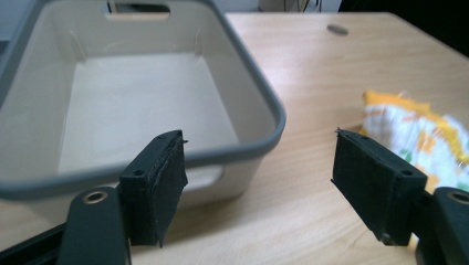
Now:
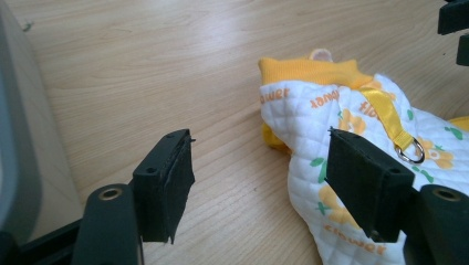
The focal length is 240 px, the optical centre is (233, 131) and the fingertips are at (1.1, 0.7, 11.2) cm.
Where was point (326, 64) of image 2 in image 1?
[409, 102]
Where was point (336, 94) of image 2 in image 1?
[417, 118]
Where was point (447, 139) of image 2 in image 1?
out of view
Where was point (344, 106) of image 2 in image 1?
[422, 126]
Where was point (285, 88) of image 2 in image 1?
[385, 107]
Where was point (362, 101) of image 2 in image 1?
[434, 126]
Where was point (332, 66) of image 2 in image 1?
[413, 104]
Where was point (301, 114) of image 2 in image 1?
[394, 125]
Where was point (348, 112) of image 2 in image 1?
[425, 131]
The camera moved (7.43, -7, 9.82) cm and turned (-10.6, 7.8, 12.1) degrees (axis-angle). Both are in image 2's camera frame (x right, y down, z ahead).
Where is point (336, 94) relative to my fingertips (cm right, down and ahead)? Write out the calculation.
Match in image 1: (417, 118)
Lens distortion: small
Without the rotation = (417, 118) rotated by (10.6, -7.8, -12.1) degrees = (365, 42)
Parallax in y = 42 − 94 = -52 px
Pixels from centre = 42 − 131 = -89 px
Depth = (focal length × move down − pixels from centre × move ahead) / parallax = (240 × (-7) − (-89) × 9.82) / (-52) = (-1680 − (-873.98)) / (-52) = -806.02 / (-52) = 15.5 cm
Right of the camera = (x − centre x) × depth / focal length = (336 − 233) × 15.5 / 240 = 6.7 cm
Down from the camera = (y − centre y) × depth / focal length = (94 − 131) × 15.5 / 240 = -2.4 cm
From the fingertips = (right, down, depth) − fingertips = (6.7, -2.4, 15.5) − (1.1, 0.7, 11.2) = (5.6, -3.1, 4.3) cm
Between the fingers? no
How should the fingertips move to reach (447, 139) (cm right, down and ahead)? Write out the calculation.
Match in image 1: out of view, so can't triangulate
Depth by eye ≈ 18.2 cm
Right of the camera ≈ 16.4 cm
Down from the camera ≈ 0.6 cm
From the fingertips = (right, down, depth) − fingertips = (16.4, 0.6, 18.2) − (1.1, 0.7, 11.2) = (15.3, -0.1, 7.0) cm
Between the fingers? no
